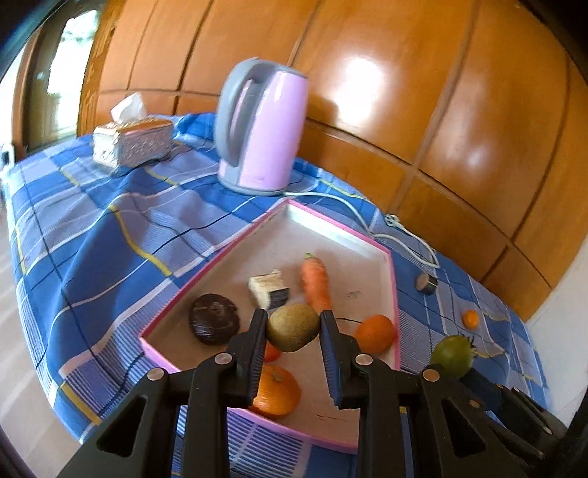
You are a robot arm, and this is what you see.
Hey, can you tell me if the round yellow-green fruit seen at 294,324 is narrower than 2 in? yes
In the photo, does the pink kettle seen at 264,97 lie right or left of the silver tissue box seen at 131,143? right
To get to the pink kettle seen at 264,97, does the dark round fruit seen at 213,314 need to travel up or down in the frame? up
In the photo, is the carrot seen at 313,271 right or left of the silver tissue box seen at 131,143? right
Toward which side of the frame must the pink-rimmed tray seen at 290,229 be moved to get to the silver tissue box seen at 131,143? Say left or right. left
